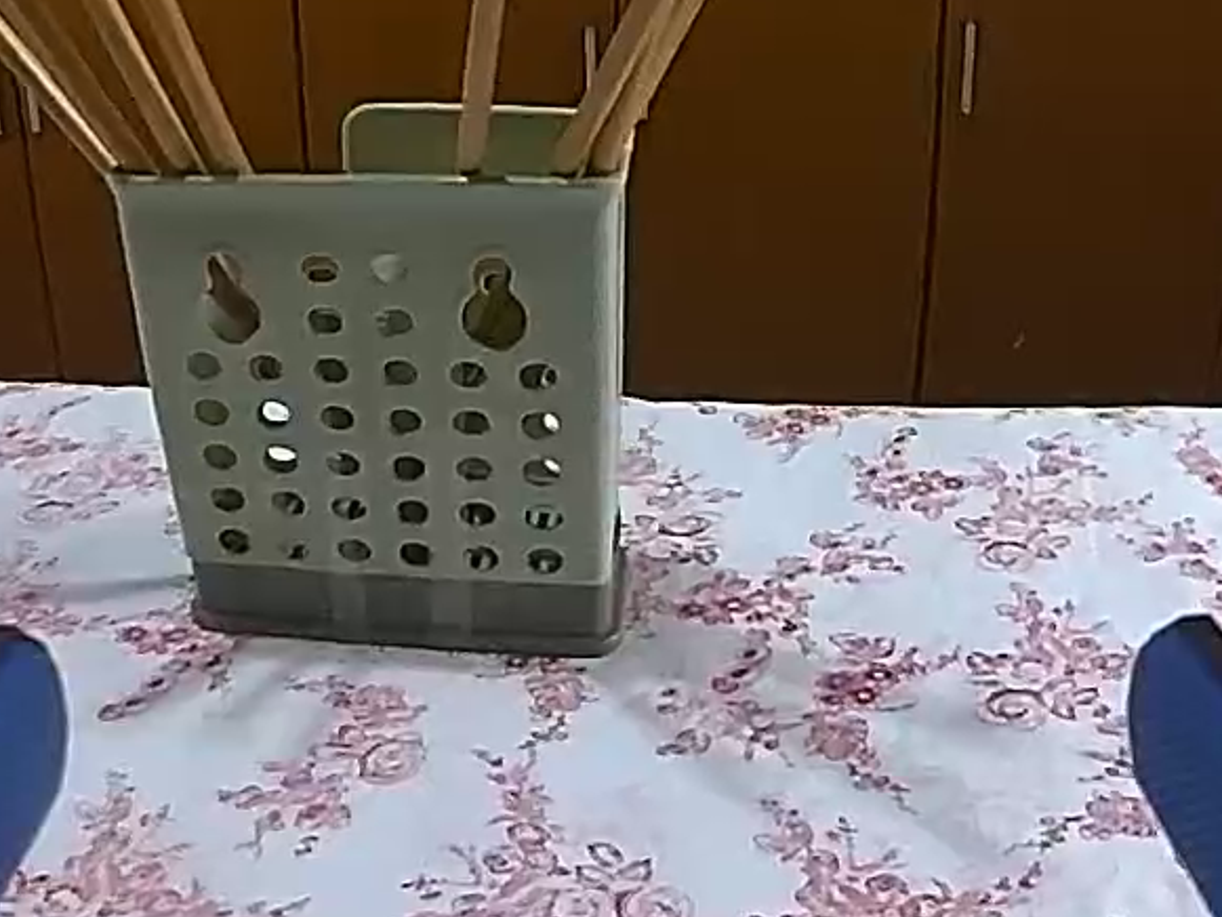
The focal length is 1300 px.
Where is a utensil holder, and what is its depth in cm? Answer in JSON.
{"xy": [377, 356], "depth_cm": 32.8}
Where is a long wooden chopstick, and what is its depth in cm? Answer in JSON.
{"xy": [213, 129], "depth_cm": 30.5}
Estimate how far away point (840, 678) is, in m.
0.347
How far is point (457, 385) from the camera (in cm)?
33.0
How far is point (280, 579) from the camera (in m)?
0.361
